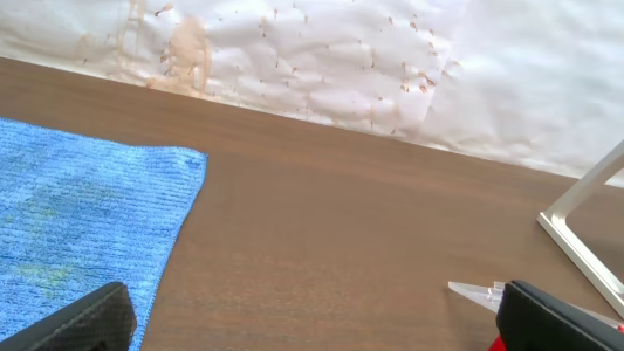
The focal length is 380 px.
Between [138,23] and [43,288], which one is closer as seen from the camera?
[43,288]

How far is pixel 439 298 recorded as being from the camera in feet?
1.148

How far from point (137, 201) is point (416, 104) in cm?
44.8

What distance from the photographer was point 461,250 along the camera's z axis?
422 millimetres

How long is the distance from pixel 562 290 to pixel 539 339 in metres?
0.407

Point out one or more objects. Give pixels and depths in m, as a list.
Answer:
- cloth (35, 234): 0.288 m
- stained white paper wall (327, 34): 0.555 m

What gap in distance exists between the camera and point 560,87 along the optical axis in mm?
621

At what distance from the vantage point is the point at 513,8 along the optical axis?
557 mm

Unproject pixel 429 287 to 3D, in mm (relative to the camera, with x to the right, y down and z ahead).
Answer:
(109, 104, 359)

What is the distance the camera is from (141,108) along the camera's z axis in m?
0.510

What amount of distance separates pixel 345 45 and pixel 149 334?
46.2cm

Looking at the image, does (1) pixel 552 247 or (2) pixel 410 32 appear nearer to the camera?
(1) pixel 552 247

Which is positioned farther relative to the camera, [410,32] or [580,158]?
[580,158]

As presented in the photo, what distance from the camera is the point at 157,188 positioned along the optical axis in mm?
370

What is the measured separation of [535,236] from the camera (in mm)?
488

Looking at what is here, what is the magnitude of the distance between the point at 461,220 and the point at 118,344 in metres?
0.448

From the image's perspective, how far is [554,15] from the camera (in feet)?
1.860

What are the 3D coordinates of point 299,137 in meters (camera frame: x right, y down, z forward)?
(-0.019, -0.056, 0.553)
